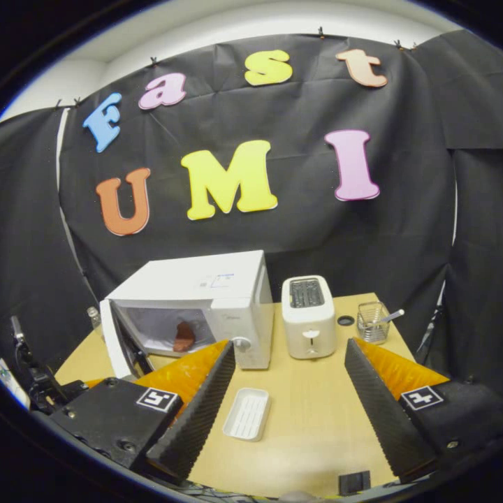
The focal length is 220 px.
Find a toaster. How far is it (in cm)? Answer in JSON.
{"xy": [307, 316], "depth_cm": 48.6}
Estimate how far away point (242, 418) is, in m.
0.349
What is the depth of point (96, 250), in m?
0.843
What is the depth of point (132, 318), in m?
0.514
